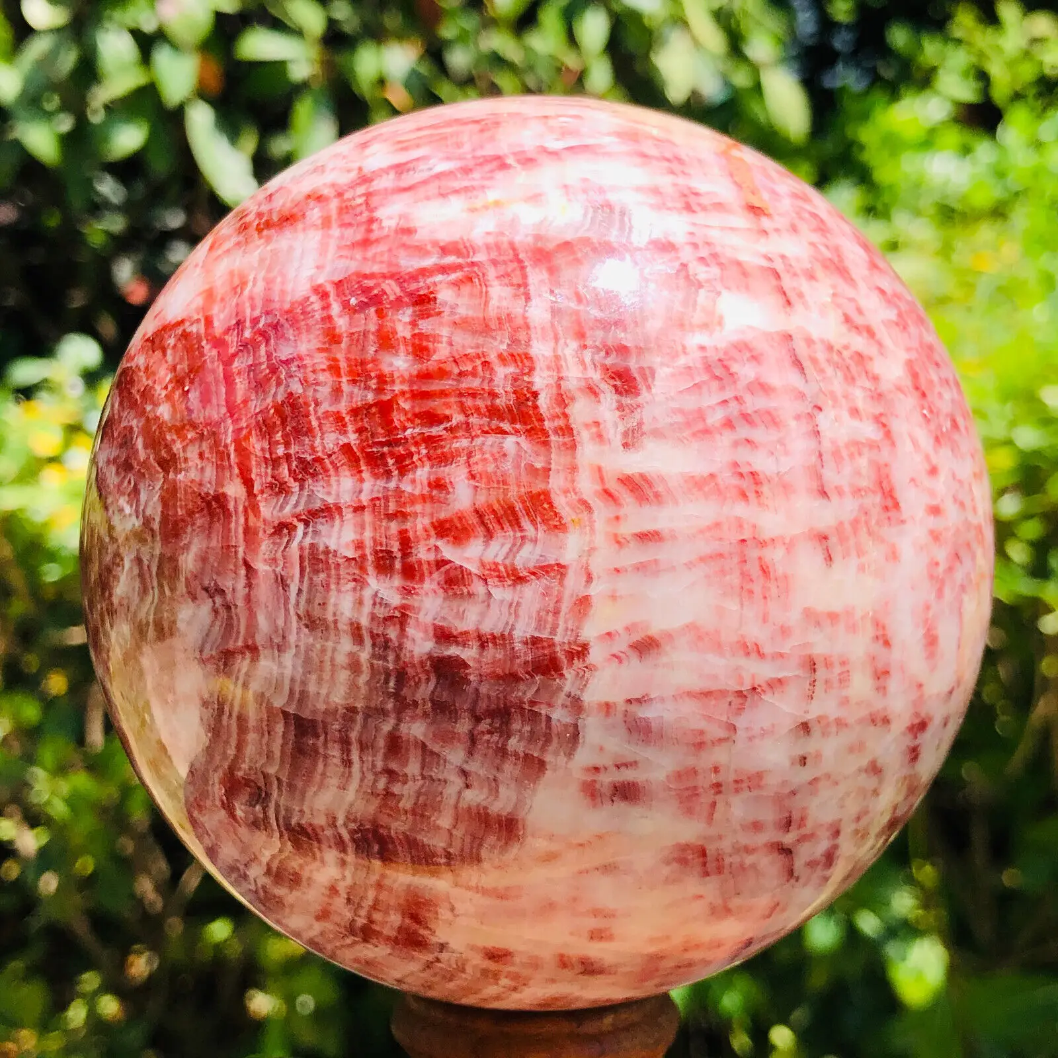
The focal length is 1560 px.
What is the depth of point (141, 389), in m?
0.312
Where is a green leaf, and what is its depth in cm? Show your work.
Location: (217, 155)
Edge pixels: (188, 103), (243, 199)
Span in the image = sqrt((243 - 188)^2 + (199 - 103)^2) = 111 px
Real span ≈ 3.5 cm
Depth = focal length * real span / span in the image = 1560 * 3.5 / 111 = 49.2 cm
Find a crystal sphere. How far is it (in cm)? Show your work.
Location: (533, 555)
Edge pixels: (336, 148), (736, 955)
Span in the image = sqrt((736 - 336)^2 + (955 - 148)^2) = 901 px
Real span ≈ 16.8 cm
Depth = focal length * real span / span in the image = 1560 * 16.8 / 901 = 29.1 cm
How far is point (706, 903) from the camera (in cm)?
29.8
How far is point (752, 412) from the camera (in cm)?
28.9
